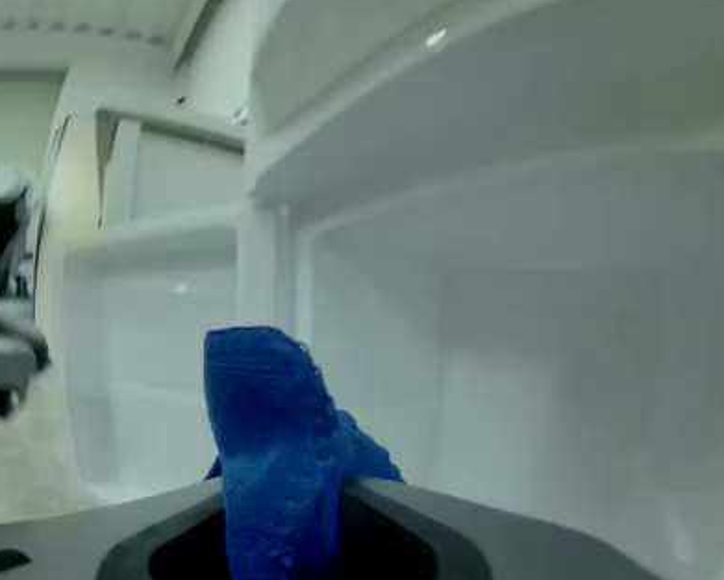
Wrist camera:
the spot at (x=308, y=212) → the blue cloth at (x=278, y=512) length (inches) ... 7
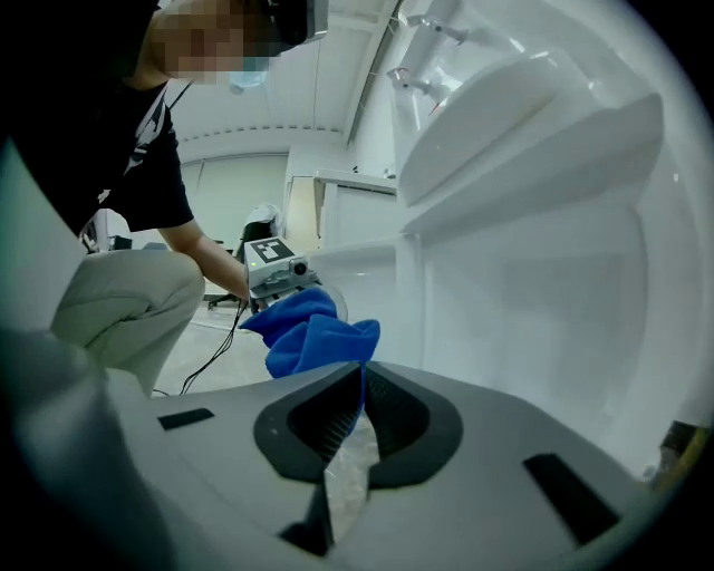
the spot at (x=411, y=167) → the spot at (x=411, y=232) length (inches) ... 4
